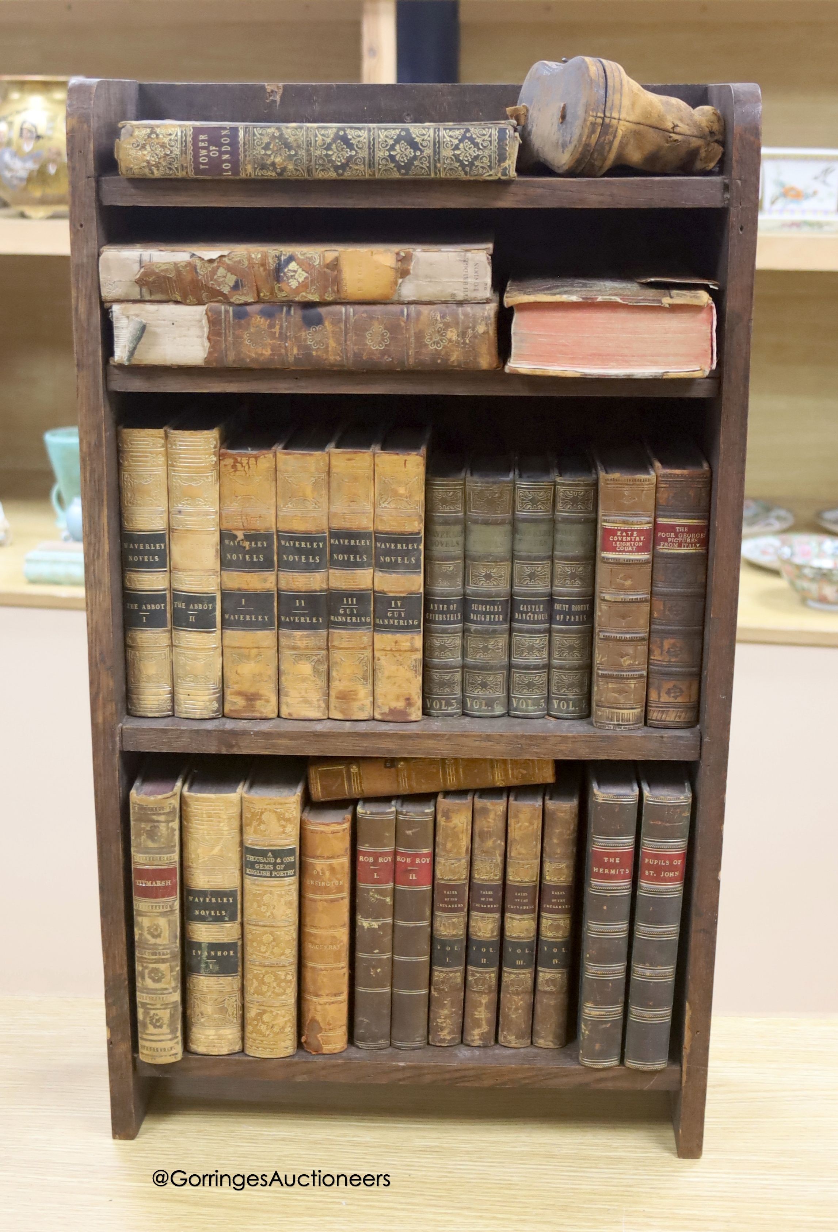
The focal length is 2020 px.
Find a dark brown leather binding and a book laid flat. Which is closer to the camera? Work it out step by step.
Dark brown leather binding: pixel (657, 912), depth ~ 121.9 cm
Book laid flat: pixel (317, 149), depth ~ 110.1 cm
Comparison: 110.1 < 121.9
Answer: book laid flat
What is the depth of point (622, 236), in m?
1.291
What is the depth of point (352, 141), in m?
1.100
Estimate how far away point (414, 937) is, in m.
1.247
